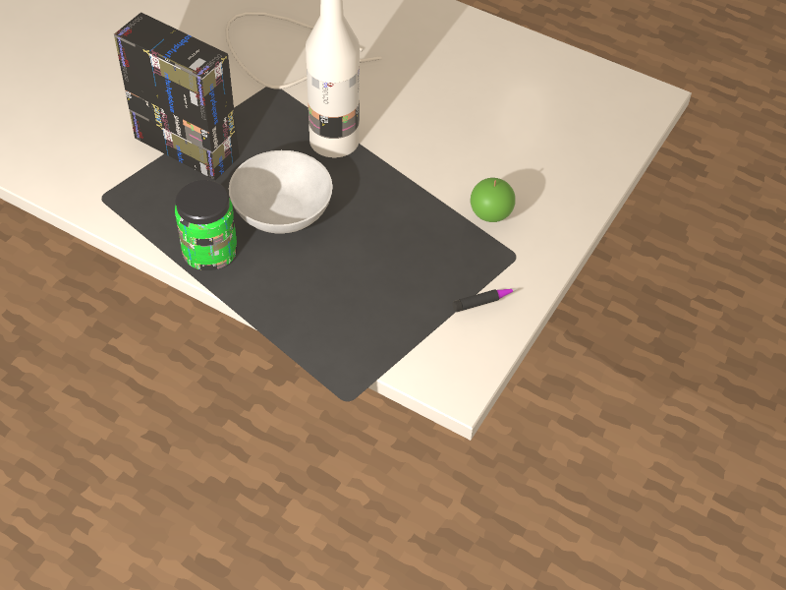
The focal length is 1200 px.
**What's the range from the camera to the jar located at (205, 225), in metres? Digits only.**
1.61

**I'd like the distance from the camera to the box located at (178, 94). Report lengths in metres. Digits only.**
1.69

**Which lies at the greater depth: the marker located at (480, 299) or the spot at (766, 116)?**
spot at (766, 116)

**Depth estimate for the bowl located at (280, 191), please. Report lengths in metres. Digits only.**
1.77

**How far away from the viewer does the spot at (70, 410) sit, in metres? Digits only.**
2.61

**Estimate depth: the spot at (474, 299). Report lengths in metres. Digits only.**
1.64

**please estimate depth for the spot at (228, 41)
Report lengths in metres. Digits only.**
1.97

